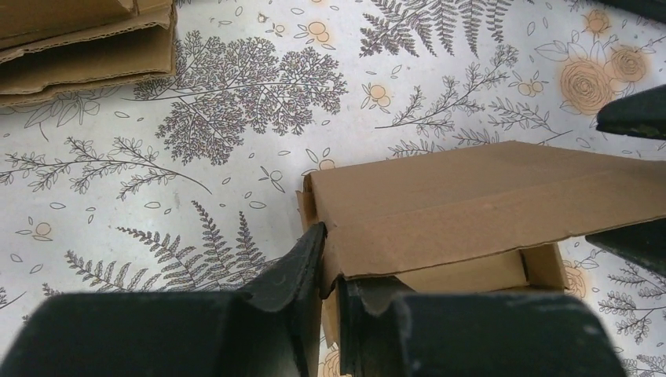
### What is the distance that the fingertips are from the box at (449, 219)?
62 millimetres

